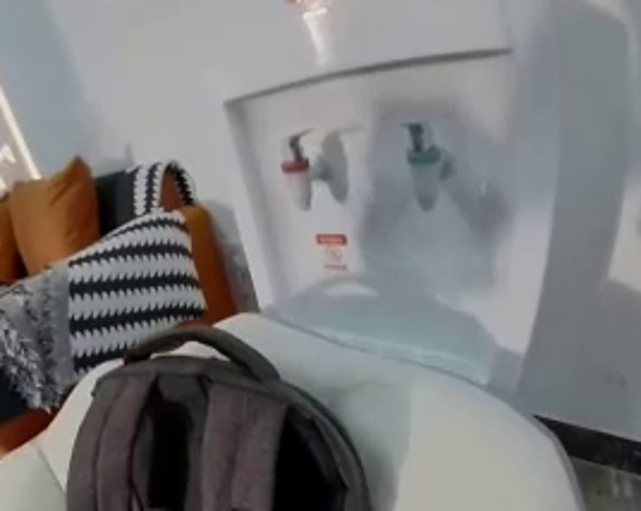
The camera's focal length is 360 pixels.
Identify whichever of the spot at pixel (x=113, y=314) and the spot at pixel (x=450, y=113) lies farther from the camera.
The spot at pixel (x=113, y=314).
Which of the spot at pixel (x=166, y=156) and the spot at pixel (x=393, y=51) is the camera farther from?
The spot at pixel (x=166, y=156).
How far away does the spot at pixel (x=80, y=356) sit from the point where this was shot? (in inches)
18.8 inches.
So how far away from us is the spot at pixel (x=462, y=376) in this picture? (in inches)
14.3 inches.
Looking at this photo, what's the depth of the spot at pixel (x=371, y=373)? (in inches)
11.4 inches.
